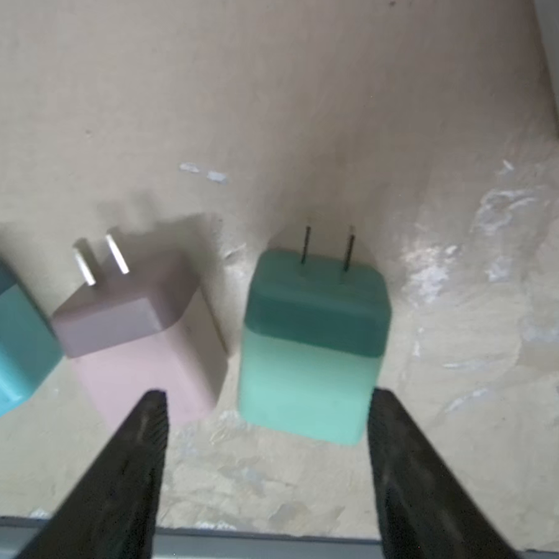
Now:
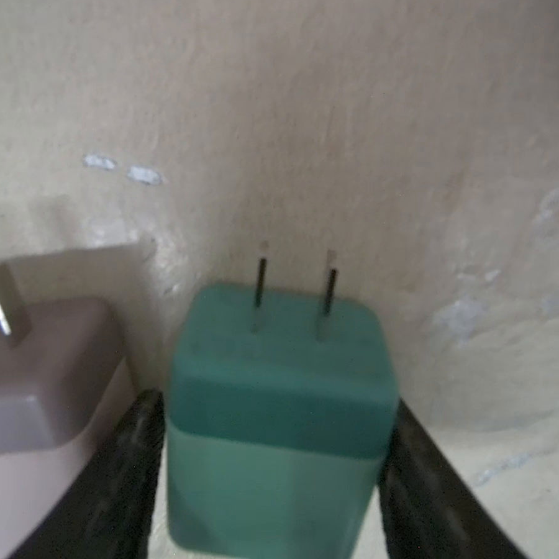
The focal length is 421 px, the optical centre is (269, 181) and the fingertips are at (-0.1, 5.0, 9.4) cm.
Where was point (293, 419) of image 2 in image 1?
[325, 327]
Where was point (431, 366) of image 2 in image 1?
[410, 316]
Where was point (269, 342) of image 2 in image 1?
[311, 281]
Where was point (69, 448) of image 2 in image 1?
[168, 335]
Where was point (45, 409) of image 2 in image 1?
[152, 304]
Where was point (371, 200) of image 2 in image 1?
[366, 195]
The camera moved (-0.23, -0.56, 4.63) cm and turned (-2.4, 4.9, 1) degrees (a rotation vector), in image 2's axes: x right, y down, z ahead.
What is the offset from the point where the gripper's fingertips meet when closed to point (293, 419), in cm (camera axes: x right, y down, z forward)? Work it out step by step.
Same point in image 1: (325, 327)
Lens distortion: small
With the camera's turn undone = (325, 327) rotated by (2.4, -4.9, -1) degrees = (291, 306)
Shift in y = 306 - 419 = -113 px
Pixels from centre = 306 - 181 = 125 px
Depth = (focal length × move down - pixels from centre × move ahead) / shift = (421 × (-0.56) - 125 × 4.63) / (-113) = (-235.76 - 578.75) / (-113) = -814.51 / (-113) = 7.2 cm
Right of the camera ≈ 0.4 cm
Down from the camera ≈ 3.8 cm
Offset = (right, down, depth) - fingertips = (0.4, 3.8, 7.2) - (-0.1, 5.0, 9.4) = (0.5, -1.2, -2.2) cm
Is that point where the fingertips would close? no
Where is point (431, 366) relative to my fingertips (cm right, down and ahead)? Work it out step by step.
Same point in image 1: (410, 316)
Lens distortion: small
With the camera's turn undone = (410, 316) rotated by (2.4, -4.9, -1) degrees = (372, 292)
Shift in y = 292 - 366 = -74 px
Pixels from centre = 292 - 181 = 111 px
Depth = (focal length × move down - pixels from centre × move ahead) / shift = (421 × (-0.56) - 111 × 4.63) / (-74) = (-235.76 - 513.93) / (-74) = -749.69 / (-74) = 10.1 cm
Right of the camera ≈ 3.9 cm
Down from the camera ≈ 4.2 cm
Offset = (right, down, depth) - fingertips = (3.9, 4.2, 10.1) - (-0.1, 5.0, 9.4) = (4.0, -0.8, 0.7) cm
Is that point where the fingertips would close? maybe
